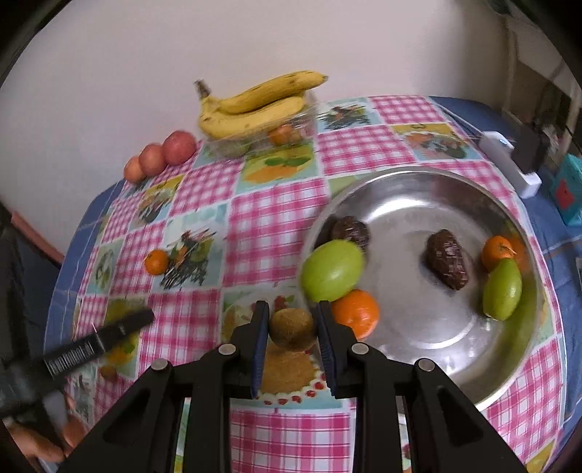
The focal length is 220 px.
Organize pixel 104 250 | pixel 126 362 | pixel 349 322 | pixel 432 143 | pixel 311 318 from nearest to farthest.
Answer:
pixel 311 318 < pixel 349 322 < pixel 126 362 < pixel 432 143 < pixel 104 250

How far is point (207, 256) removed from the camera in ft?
0.832

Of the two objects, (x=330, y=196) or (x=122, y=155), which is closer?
(x=330, y=196)

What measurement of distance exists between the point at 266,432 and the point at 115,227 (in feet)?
1.537

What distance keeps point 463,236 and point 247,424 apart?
27.1cm

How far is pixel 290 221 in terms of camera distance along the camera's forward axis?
0.241 metres

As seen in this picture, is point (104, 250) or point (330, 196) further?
point (104, 250)

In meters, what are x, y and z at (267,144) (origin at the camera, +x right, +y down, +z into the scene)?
(-0.035, -0.163, 0.316)

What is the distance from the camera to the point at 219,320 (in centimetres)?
20.9

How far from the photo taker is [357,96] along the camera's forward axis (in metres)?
0.359

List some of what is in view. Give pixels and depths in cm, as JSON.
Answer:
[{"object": "kiwi", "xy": [292, 328], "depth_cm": 10.8}]

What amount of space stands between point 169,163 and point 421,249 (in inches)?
18.67

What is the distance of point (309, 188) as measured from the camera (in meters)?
0.253

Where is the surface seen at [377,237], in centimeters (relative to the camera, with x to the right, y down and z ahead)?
(8.4, -1.2, 20.5)

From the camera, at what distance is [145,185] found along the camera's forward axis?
0.423 m

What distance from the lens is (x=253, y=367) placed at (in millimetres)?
74

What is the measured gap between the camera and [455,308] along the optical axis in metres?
0.152

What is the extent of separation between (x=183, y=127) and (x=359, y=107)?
391 millimetres
